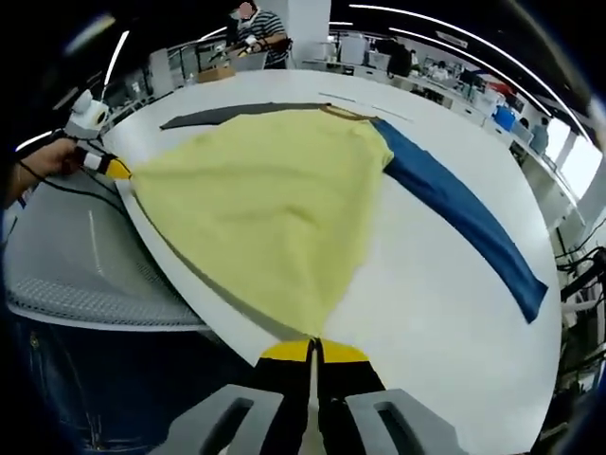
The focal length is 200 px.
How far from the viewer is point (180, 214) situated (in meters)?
0.19

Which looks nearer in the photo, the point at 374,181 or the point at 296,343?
the point at 296,343

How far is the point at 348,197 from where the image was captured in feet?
0.64

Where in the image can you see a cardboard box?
(217, 74)

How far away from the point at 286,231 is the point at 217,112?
45.0cm

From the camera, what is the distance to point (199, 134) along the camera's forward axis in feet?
0.99

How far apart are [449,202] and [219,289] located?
27.0 cm

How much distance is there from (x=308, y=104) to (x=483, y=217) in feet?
1.42

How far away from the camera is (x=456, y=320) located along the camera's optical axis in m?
0.13

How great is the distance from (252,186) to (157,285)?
14.5cm

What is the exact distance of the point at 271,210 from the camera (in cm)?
18.5

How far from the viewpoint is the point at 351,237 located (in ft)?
0.55

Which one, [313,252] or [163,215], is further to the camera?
[163,215]

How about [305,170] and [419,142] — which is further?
[419,142]

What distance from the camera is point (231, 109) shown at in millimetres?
392

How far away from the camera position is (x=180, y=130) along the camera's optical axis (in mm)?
343

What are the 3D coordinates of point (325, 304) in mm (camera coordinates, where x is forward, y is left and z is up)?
(138, -10, -43)

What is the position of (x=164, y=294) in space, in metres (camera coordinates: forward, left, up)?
(0.142, 0.133, -0.045)
